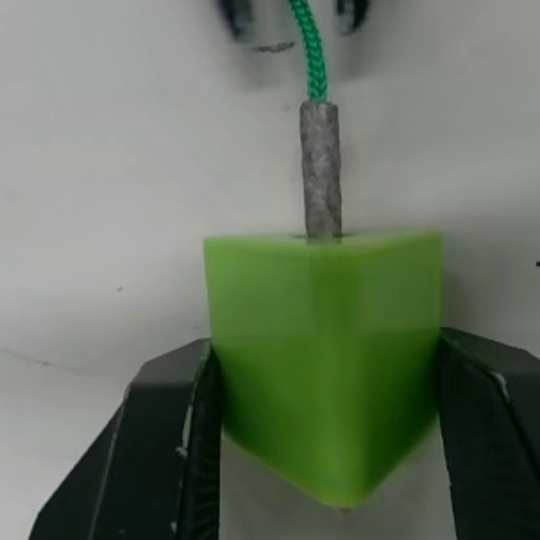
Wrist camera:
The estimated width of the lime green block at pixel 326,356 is 2.7 cm.
